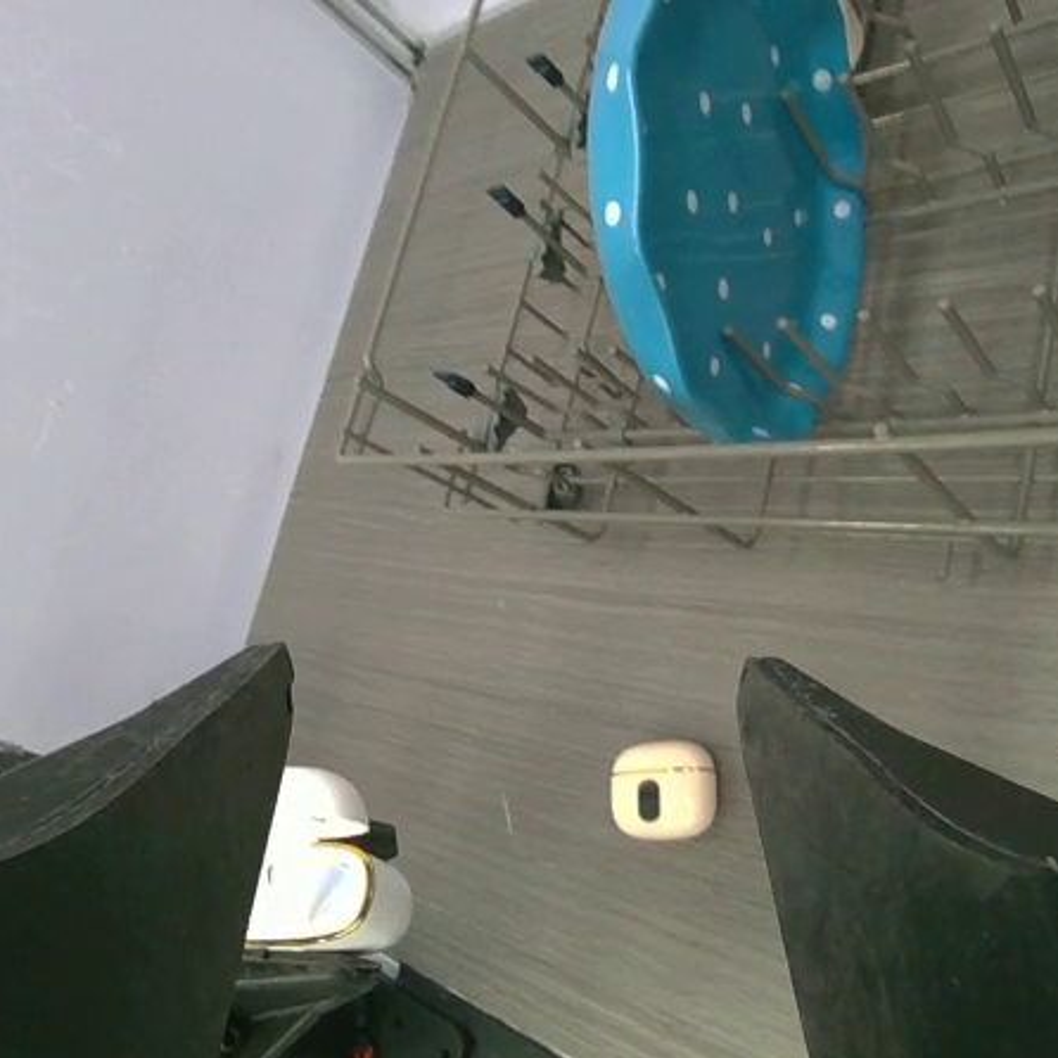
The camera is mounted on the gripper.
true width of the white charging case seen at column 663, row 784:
5.0 cm
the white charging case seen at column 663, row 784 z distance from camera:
42.3 cm
